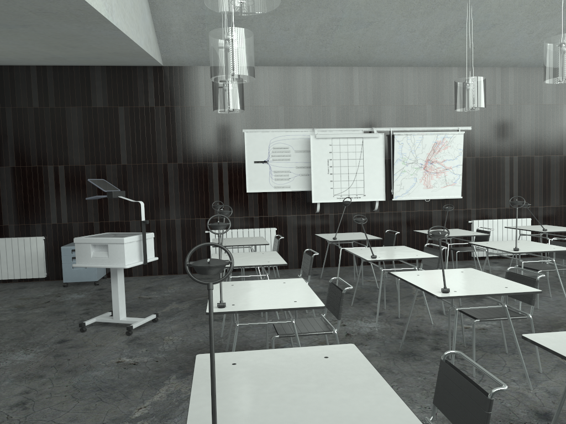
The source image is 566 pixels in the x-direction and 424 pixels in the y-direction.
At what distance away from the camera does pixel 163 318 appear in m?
5.18

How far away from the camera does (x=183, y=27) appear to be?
6.67m

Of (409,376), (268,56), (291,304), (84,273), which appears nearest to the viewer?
(291,304)

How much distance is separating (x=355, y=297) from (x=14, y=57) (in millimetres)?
5218

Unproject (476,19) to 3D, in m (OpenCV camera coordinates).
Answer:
(2.73, -2.72, 6.92)

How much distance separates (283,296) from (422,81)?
6.07m

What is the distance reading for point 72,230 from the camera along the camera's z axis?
7483 millimetres

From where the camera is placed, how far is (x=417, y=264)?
4.77m

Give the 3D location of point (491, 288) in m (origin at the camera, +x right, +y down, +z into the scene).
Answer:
(1.38, 0.51, 3.24)

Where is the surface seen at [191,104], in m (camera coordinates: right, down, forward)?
(-1.42, -1.68, 7.63)

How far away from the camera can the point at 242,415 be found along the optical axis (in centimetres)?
156

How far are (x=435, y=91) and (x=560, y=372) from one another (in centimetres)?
565

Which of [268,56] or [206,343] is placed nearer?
[206,343]

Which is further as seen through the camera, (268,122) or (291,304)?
(268,122)

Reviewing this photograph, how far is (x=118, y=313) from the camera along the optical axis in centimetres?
483

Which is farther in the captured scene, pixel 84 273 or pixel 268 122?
pixel 268 122

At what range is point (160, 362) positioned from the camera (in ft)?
12.7

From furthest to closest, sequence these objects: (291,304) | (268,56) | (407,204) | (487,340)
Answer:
(407,204)
(268,56)
(487,340)
(291,304)

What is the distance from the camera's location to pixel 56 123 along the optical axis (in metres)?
7.38

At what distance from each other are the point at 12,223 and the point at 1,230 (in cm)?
19

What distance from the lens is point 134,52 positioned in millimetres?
5776

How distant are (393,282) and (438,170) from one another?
237 centimetres

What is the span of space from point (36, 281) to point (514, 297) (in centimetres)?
670
